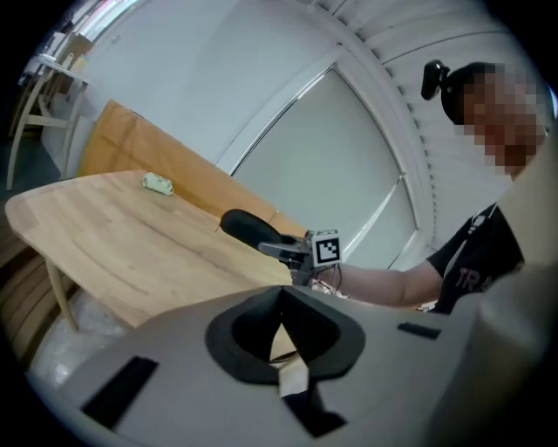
The camera sees the point at (307, 219) at a depth of 1272 mm.
The camera sees the point at (300, 151) at a depth of 1018 mm.
The camera sees the point at (391, 239) at a depth of 1964 mm.
The camera sees the point at (293, 146) at a depth of 987 mm.
The camera sees the point at (290, 232) at a depth of 1055 mm.
The camera sees the point at (250, 238) at a depth of 305 mm.
The real-world distance between the point at (250, 238) and the point at (293, 146) is approximately 969 mm.
